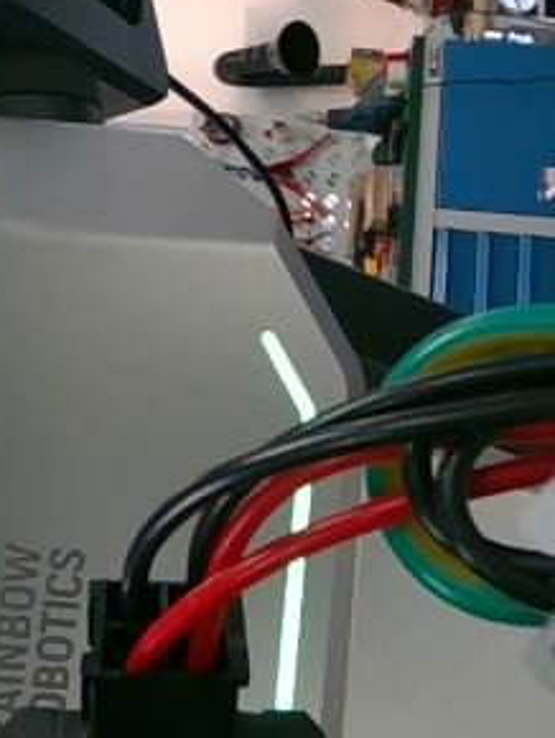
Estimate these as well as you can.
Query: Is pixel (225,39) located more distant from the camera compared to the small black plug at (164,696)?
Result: Yes
